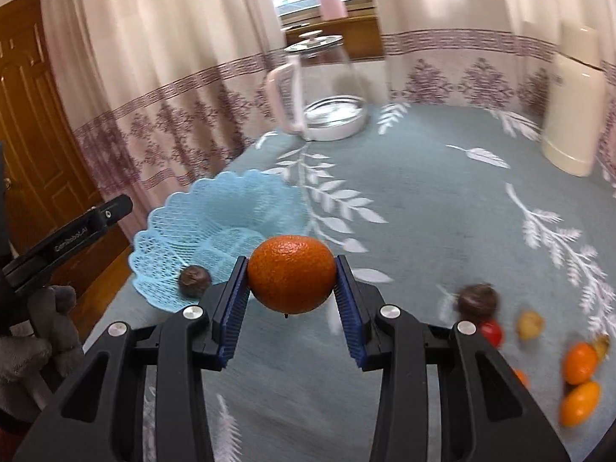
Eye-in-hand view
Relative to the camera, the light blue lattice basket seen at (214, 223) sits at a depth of 0.35 metres.
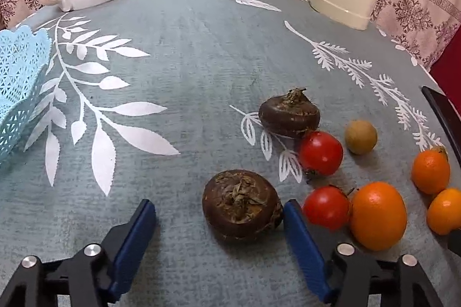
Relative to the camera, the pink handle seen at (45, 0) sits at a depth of 0.25 metres.
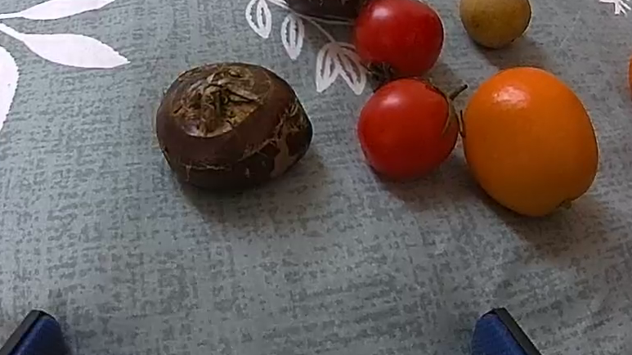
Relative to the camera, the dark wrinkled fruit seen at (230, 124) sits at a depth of 0.12 metres.
